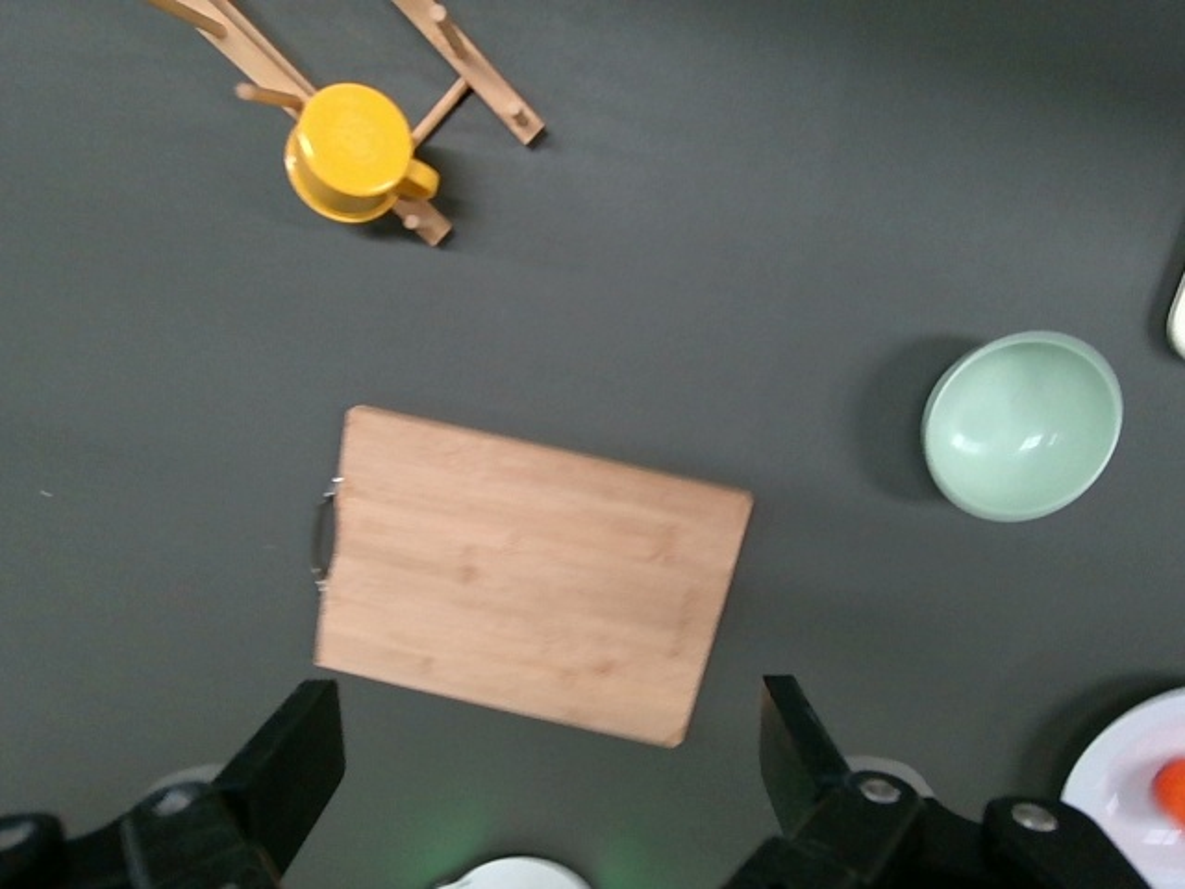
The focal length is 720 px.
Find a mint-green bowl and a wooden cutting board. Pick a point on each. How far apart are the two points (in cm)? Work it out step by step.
Mint-green bowl: at (1022, 421), depth ≈ 55.2 cm
Wooden cutting board: at (511, 575), depth ≈ 60.5 cm
Offset in the image plane ≈ 42.1 cm
Depth offset = 60.5 − 55.2 = 5.3 cm
Total distance = √(offset in the image plane² + depth offset²) = √(42.1² + 5.3²) = 42.4 cm
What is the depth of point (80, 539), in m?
0.628
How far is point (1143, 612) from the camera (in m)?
0.598
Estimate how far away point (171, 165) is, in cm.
54.7
